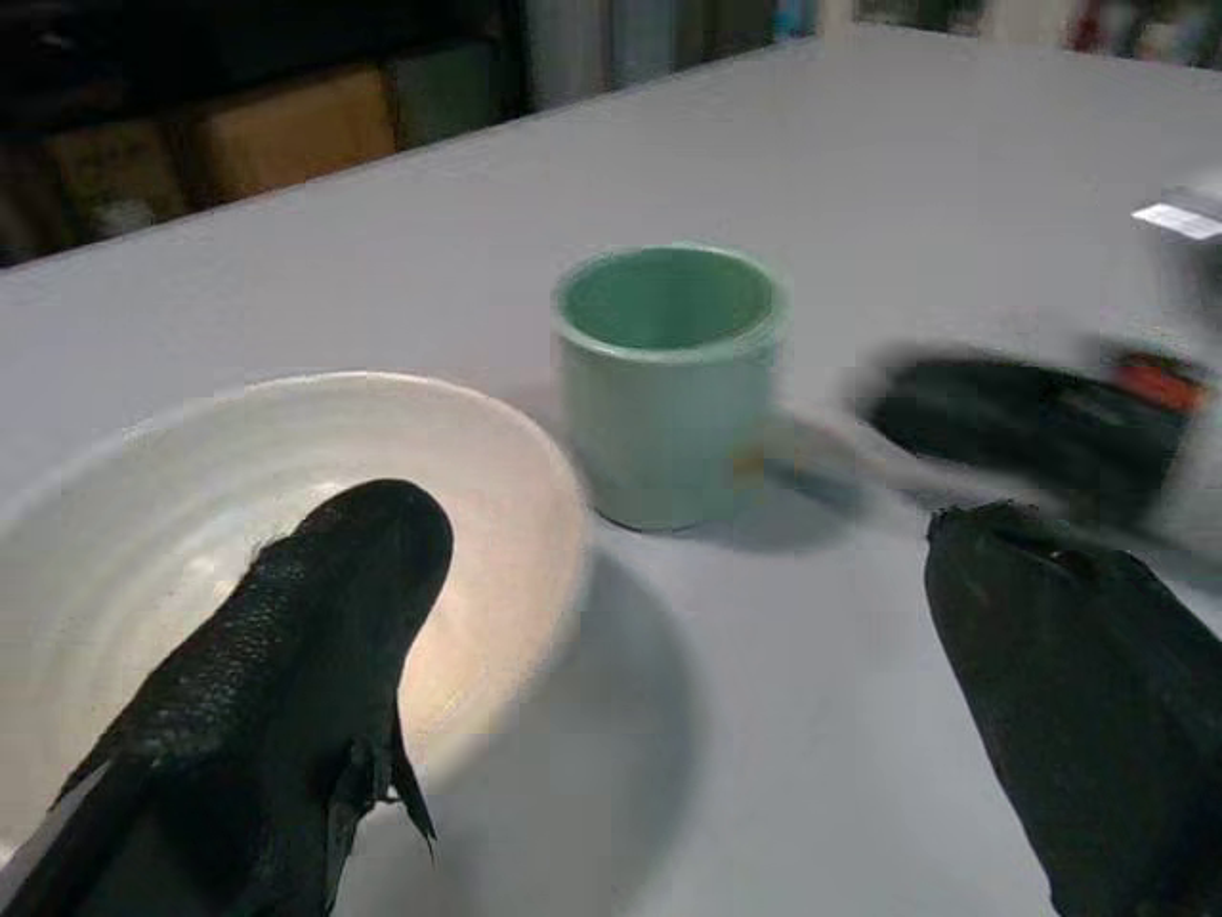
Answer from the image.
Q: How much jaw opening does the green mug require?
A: Probably around 6.9 centimeters.
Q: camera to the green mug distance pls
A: The depth is 30.5 centimeters.
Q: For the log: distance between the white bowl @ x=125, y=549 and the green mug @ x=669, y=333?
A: Somewhere around 19.6 centimeters.
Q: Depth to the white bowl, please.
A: Roughly 22.6 centimeters.
